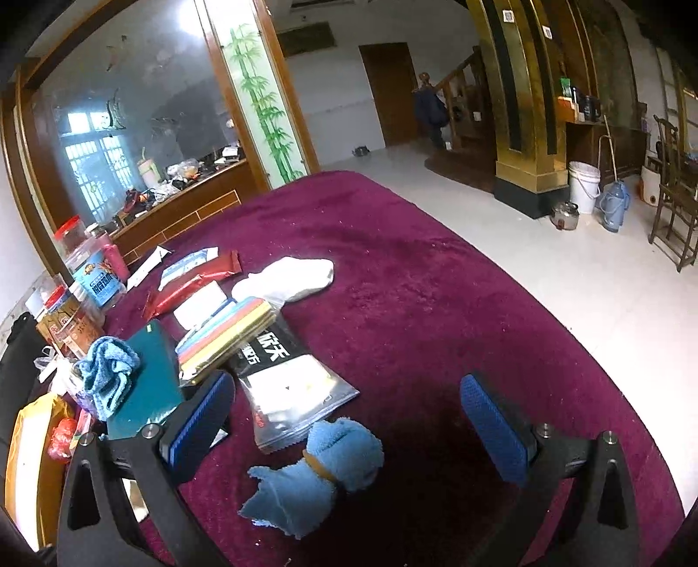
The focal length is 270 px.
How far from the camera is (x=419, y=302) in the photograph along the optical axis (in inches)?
8.73

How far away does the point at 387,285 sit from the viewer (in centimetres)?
25.0

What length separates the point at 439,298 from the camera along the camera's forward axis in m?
0.218

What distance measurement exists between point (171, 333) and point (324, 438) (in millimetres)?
268

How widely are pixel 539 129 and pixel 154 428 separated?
6.744ft

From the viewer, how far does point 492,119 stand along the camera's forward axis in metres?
2.180

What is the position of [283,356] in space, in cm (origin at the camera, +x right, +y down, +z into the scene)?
(-4.3, 4.2, 17.4)

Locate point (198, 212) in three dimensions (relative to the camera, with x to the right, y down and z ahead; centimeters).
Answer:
(-68.4, -37.2, 105.5)

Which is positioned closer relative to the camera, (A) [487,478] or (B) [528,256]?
(A) [487,478]

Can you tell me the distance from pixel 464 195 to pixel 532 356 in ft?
7.491

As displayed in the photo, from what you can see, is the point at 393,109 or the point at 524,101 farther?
the point at 393,109

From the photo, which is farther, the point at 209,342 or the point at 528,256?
the point at 528,256

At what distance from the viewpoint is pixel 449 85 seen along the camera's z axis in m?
2.189

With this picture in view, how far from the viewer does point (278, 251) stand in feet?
1.220

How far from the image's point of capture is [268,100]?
1.001m

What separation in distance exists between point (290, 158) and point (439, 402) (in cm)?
134.3

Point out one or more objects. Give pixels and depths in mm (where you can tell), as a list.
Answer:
- wooden door (388,92): 3579 mm
- white sock (290,275): 256 mm
- clear plastic packet (288,384)
- table (415,297): 227 mm
- rolled blue terry towel (314,471): 111 mm

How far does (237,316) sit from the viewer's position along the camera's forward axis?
188 mm
